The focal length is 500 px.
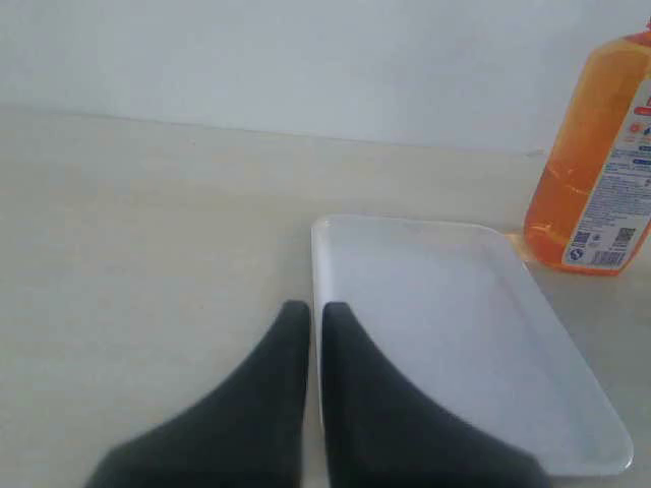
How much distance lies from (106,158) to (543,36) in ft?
1.756

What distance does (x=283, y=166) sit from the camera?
59.9 cm

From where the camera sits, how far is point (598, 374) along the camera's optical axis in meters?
0.366

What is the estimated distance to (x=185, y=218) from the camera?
0.481 meters

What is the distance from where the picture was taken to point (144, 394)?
1.023 feet

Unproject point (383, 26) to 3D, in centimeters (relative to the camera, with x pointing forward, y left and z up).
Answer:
(60.4, -7.3, 23.4)

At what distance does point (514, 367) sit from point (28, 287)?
0.364 metres

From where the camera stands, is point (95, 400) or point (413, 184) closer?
point (95, 400)

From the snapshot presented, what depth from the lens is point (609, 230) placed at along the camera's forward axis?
44.4 centimetres

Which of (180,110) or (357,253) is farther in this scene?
(180,110)

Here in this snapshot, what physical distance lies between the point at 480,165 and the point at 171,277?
1.416 ft

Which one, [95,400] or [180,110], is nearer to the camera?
[95,400]

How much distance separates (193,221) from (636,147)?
38.5 centimetres

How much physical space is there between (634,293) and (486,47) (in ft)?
1.093

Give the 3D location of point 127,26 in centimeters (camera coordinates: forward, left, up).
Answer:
(59.6, 23.1, 23.0)

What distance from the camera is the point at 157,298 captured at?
1.262 ft

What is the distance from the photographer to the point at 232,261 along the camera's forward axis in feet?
1.420

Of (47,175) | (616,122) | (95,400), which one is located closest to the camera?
(95,400)

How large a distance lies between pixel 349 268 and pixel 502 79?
0.366 metres

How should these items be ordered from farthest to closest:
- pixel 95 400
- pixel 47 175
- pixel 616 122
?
pixel 47 175 > pixel 616 122 > pixel 95 400

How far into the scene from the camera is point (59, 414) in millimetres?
295

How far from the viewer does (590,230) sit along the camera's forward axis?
0.445 m

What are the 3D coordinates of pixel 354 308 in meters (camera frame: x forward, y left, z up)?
(0.397, -0.025, -0.069)
